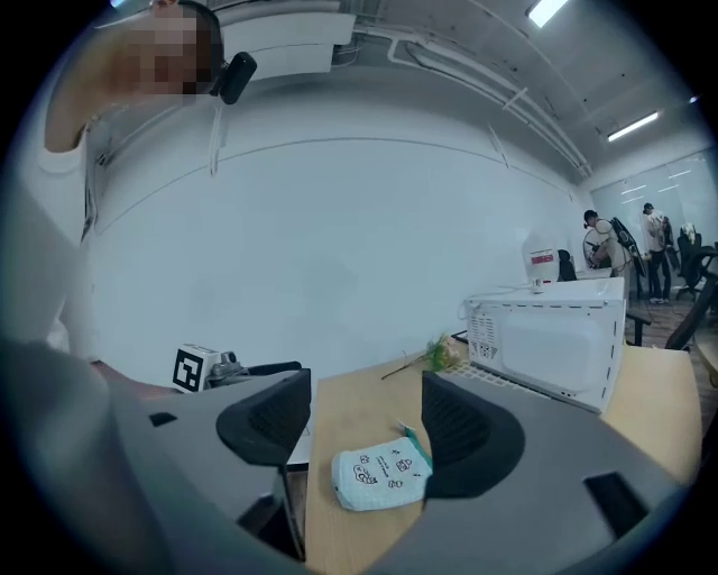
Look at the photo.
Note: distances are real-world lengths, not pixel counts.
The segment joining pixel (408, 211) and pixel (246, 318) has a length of 111.1 cm.
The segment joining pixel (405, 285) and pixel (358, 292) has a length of 27.3 cm.
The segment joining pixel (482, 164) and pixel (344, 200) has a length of 137.2 cm.
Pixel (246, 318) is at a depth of 77.9 cm.
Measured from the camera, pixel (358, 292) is 89.3 cm away.
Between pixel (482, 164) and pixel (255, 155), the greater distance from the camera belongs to pixel (482, 164).
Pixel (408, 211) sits 97.1 cm from the camera.
